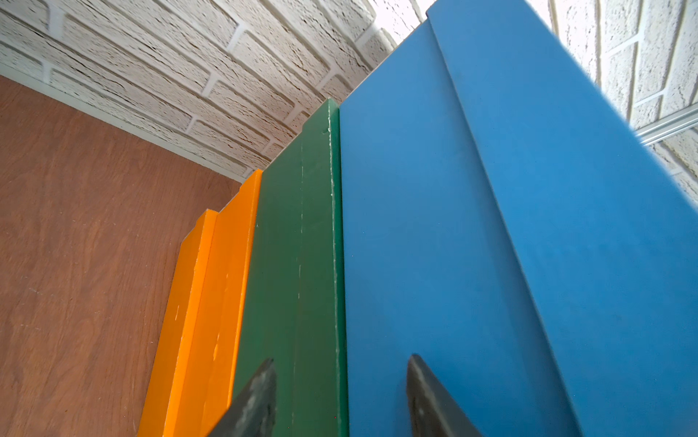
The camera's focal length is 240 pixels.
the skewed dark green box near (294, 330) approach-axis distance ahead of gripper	1.9 in
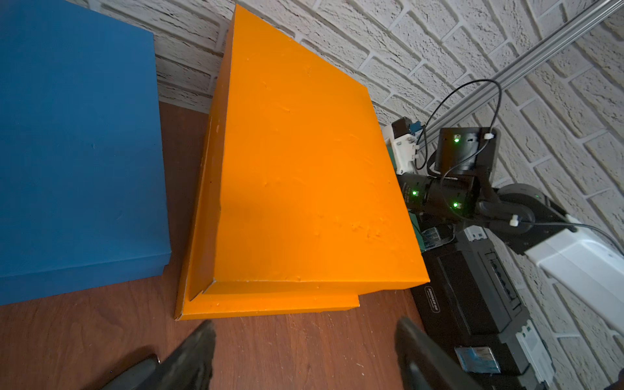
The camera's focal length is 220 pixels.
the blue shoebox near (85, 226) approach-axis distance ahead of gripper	4.4 in
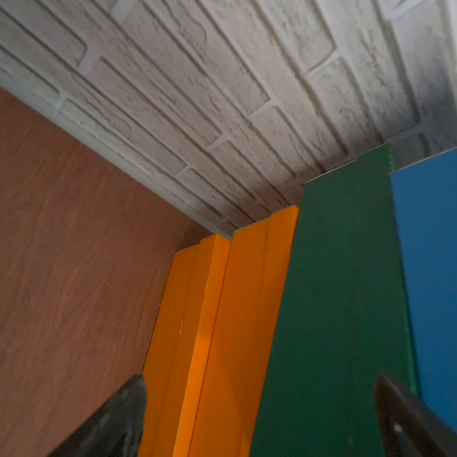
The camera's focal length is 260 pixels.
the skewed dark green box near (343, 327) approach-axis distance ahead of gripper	3.6 in
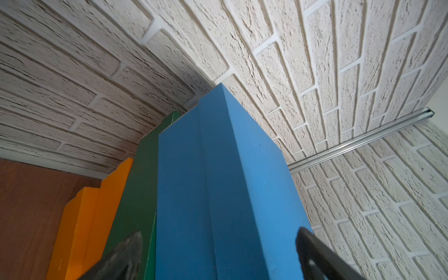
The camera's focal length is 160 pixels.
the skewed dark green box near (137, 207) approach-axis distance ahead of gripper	3.9 in
